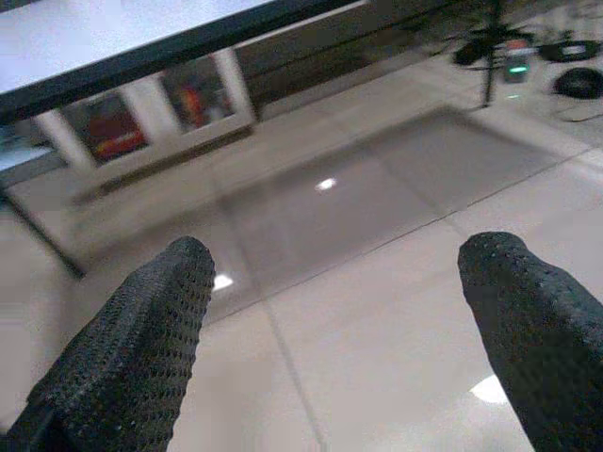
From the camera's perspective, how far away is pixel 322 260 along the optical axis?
40.47 inches

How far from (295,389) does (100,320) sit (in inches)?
32.25

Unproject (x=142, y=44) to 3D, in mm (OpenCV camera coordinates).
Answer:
(-160, -181, 386)

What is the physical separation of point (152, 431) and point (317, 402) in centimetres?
79.0

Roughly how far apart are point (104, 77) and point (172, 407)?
0.402 m

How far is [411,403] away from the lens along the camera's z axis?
29.29 inches

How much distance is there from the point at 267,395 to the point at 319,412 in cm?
12.0

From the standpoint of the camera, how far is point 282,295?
97.9 centimetres

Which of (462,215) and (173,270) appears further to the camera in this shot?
(462,215)

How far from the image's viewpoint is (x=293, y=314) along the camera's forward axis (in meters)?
0.933

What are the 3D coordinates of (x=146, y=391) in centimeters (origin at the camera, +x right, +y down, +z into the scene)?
(-2.6, 2.8, 6.5)

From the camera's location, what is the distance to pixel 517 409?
0.254 ft

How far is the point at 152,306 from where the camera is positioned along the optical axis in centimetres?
6.8

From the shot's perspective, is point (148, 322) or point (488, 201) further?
point (488, 201)

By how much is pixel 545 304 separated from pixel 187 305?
7.0 centimetres

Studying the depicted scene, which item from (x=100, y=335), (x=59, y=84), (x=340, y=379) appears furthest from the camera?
(x=340, y=379)

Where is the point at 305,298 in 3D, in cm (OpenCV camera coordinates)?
(0.9, 18.4, 95.7)

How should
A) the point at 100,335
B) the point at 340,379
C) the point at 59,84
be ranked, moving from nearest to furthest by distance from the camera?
the point at 100,335, the point at 59,84, the point at 340,379

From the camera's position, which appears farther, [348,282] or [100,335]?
[348,282]

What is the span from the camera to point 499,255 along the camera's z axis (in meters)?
0.082

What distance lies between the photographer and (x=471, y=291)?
93 millimetres

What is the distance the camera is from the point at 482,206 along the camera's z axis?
3.392ft
